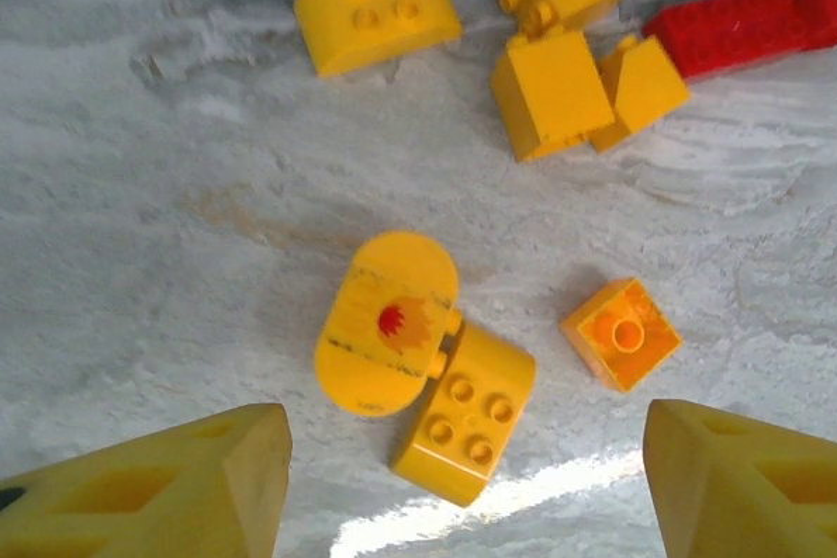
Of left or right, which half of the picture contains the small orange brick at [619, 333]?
Right
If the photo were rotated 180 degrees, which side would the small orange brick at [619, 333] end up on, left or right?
Left
